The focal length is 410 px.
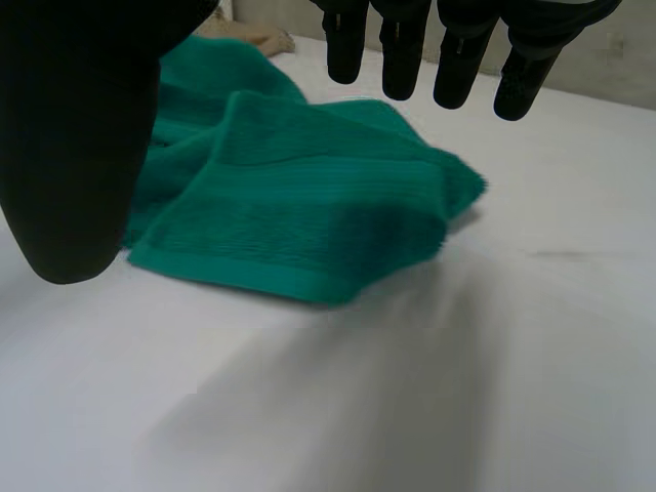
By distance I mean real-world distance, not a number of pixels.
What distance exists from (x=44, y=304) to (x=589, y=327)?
0.968ft

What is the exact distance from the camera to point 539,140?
442 mm

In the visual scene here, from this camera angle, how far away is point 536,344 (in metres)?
0.208

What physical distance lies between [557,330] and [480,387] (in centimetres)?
6.5

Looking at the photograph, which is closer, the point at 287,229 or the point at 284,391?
the point at 284,391

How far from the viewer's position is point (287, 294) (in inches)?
8.47

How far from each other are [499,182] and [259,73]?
11.97 inches

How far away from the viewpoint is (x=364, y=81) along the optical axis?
60.5cm

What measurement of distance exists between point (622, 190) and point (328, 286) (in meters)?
0.307

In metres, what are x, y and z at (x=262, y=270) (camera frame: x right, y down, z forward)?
(-0.035, 0.015, 0.227)

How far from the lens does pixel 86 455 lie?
0.155 metres

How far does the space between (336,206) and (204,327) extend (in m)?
0.103

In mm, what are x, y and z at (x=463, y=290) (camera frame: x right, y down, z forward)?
(82, 28, 237)

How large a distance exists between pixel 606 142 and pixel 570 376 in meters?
0.377

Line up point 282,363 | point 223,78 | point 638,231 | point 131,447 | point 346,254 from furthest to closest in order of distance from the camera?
1. point 223,78
2. point 638,231
3. point 346,254
4. point 282,363
5. point 131,447

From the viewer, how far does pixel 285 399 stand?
0.177 metres

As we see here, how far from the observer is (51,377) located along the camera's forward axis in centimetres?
18.0

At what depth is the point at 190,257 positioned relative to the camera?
0.783 feet

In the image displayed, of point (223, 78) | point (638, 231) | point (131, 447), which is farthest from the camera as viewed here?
point (223, 78)

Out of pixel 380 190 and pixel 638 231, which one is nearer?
pixel 380 190

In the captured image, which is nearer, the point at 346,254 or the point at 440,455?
the point at 440,455

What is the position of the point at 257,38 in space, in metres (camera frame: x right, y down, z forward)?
(-0.113, -0.345, 0.678)

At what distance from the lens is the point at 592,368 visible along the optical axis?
198 millimetres
